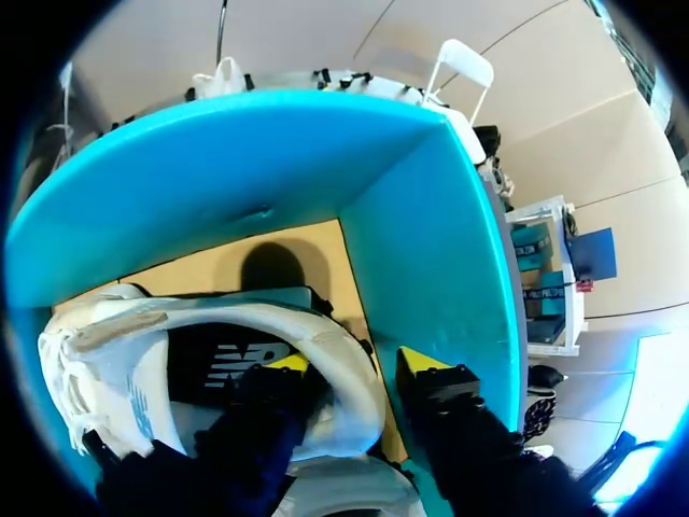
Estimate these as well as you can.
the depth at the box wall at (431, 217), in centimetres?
10.2 centimetres
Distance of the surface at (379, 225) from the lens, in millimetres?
142 millimetres
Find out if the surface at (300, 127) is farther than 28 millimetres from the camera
Yes
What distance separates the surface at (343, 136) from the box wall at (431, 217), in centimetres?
5.4 centimetres
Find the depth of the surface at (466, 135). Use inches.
37.1 inches
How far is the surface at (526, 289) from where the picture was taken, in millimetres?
1014 millimetres
